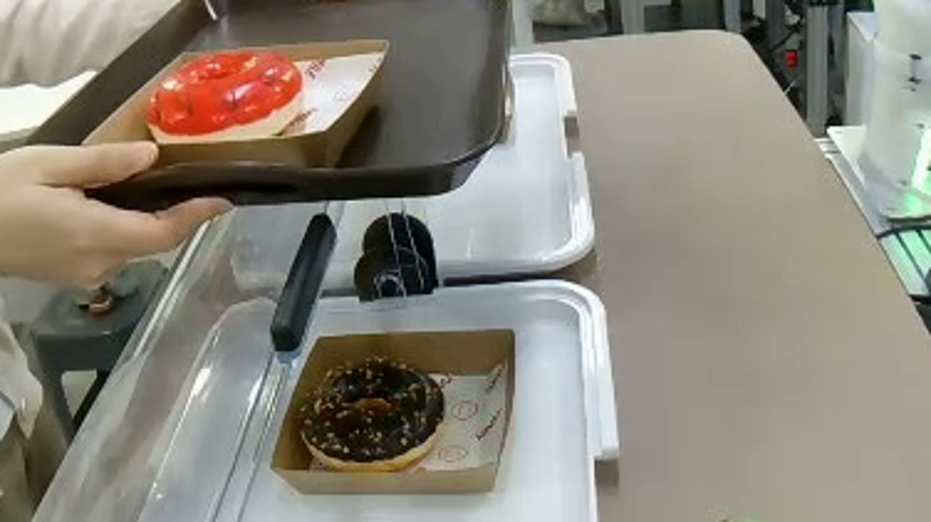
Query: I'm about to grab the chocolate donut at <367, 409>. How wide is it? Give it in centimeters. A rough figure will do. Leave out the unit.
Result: 9
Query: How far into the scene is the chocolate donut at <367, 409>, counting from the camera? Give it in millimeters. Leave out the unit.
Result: 566
